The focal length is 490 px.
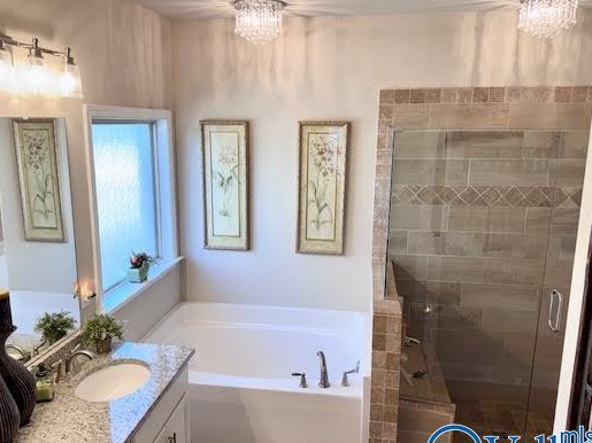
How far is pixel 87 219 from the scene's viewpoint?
8.43 feet

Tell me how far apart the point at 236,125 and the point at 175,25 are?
0.84 metres

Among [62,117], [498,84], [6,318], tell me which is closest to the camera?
[6,318]

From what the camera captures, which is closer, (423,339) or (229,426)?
(229,426)

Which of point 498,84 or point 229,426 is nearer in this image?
point 229,426

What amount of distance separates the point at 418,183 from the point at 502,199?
593 millimetres

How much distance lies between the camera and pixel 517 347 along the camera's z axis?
361 cm

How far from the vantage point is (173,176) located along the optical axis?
3.73 meters

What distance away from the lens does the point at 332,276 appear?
3763 millimetres

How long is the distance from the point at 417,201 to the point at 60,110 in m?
2.43

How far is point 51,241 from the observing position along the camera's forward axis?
2.25 meters

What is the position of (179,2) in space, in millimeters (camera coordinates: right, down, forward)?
(-717, -1349, 3021)

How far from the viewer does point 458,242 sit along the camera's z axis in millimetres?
3644

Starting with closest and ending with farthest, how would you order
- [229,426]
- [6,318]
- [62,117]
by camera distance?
[6,318]
[62,117]
[229,426]

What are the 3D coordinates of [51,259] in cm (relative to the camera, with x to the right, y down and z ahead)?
(-114, 18, 224)

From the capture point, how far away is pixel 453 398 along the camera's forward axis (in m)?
3.45

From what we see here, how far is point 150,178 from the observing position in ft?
11.9

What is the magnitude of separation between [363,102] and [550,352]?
2183mm

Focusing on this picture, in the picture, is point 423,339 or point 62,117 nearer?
point 62,117

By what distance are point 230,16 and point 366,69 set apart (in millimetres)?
1016

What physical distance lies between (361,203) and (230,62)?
4.61 ft

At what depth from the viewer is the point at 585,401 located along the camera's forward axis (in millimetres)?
1437

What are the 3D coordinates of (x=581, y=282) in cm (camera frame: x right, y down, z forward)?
(87, 19, 152)
